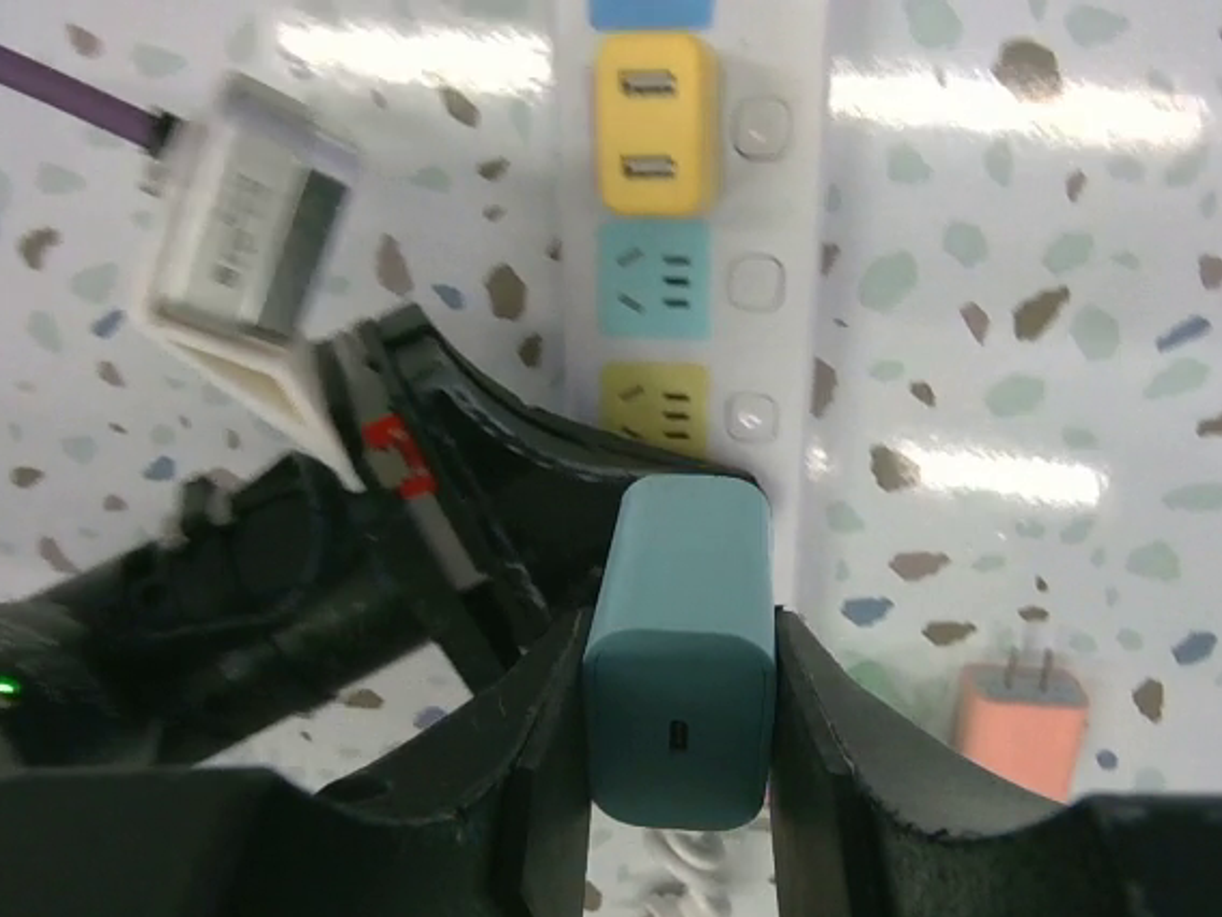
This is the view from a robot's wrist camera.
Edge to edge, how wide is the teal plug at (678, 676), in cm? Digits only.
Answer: 2.6
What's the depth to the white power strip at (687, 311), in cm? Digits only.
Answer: 25.7
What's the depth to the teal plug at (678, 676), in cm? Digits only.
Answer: 11.8
